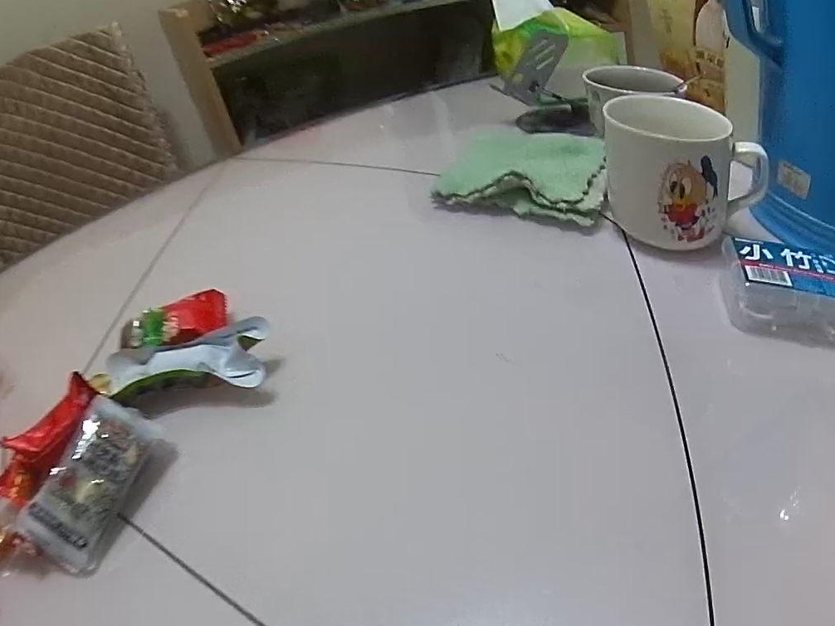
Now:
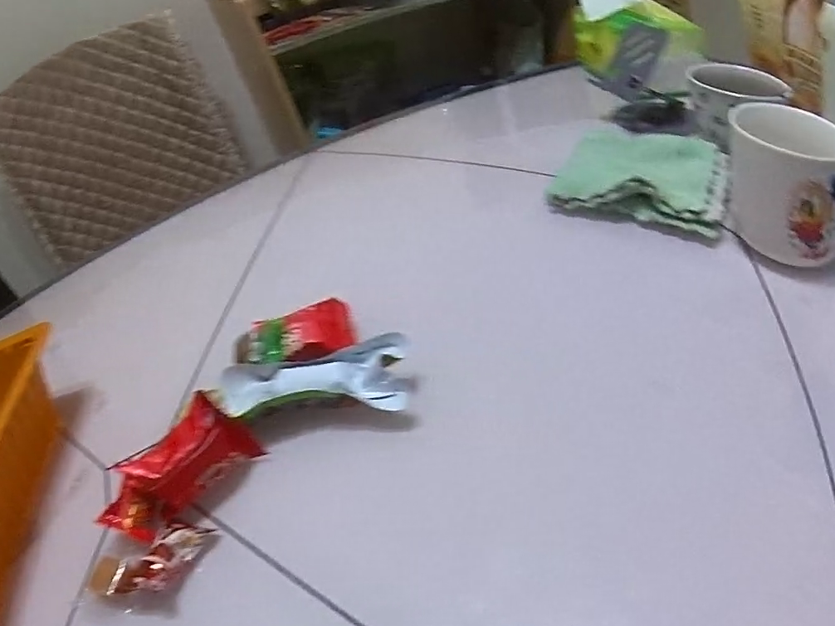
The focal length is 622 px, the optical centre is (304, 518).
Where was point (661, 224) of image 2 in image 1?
[538, 215]
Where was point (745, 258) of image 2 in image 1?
[621, 244]
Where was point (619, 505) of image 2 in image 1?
[455, 468]
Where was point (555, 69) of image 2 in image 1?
[477, 79]
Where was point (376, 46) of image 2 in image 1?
[319, 61]
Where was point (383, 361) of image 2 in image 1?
[244, 342]
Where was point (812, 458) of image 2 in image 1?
[665, 424]
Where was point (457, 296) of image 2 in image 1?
[331, 286]
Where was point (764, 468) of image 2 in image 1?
[612, 433]
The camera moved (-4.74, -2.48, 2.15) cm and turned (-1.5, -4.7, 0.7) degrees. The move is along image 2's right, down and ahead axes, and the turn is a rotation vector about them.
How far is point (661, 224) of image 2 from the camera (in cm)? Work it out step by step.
Same point in image 1: (538, 215)
Lens distortion: too large to triangulate
Depth ≈ 33.3 cm
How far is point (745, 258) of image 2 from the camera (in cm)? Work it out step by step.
Same point in image 1: (621, 244)
Lens distortion: too large to triangulate
Depth ≈ 29.2 cm
